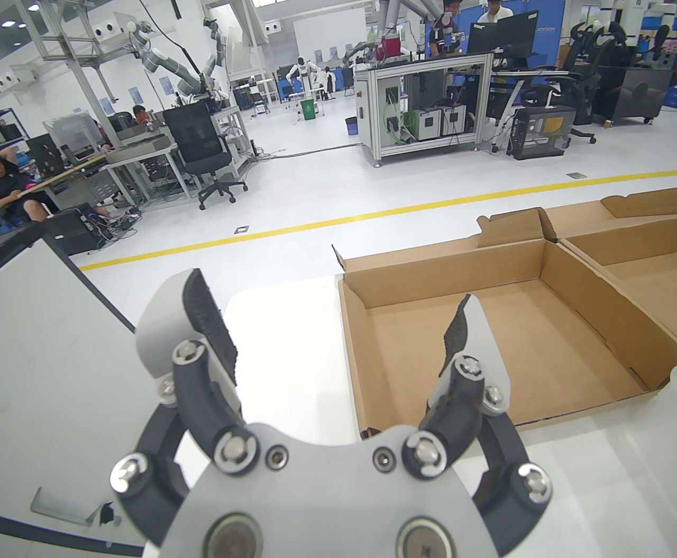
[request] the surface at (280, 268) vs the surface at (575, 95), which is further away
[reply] The surface at (575, 95)
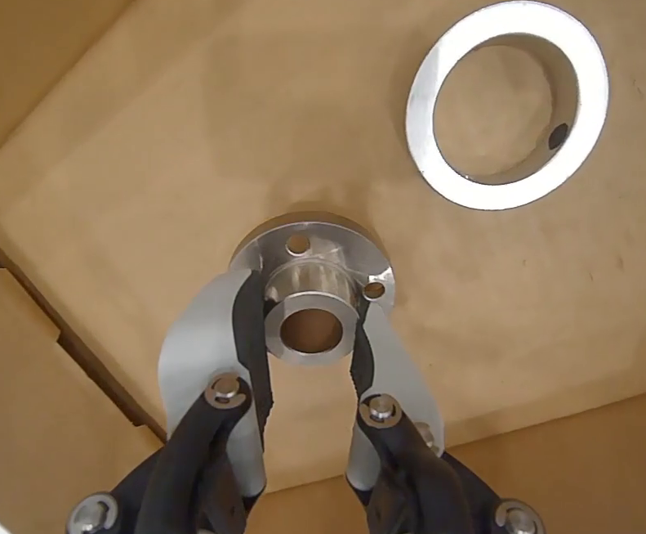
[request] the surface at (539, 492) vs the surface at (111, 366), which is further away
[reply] The surface at (111, 366)
